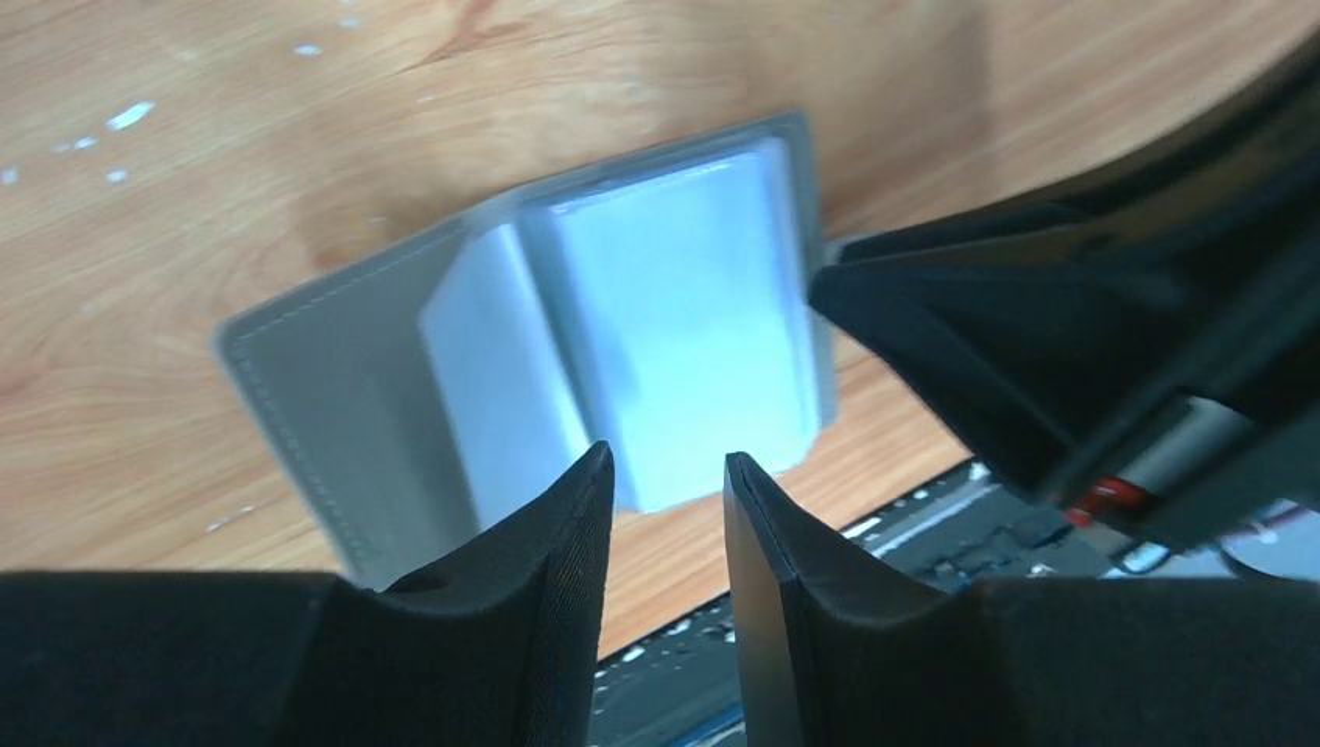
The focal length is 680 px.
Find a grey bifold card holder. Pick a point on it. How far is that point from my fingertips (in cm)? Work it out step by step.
Where the fingertips would meet: at (669, 464), depth: about 14.9 cm
Grey bifold card holder: at (584, 318), depth: about 17.3 cm
Ahead = object depth - fingertip depth = 17.3 - 14.9 = 2.4 cm
Right of the fingertips: about -2.2 cm
Down from the fingertips: about -3.4 cm
Distance = sqrt(ahead^2 + right^2 + down^2) = sqrt(2.4^2 + (-2.2)^2 + (-3.4)^2) = 4.7 cm
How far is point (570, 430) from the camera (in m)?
0.185
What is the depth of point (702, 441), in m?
0.198
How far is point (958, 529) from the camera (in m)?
0.287
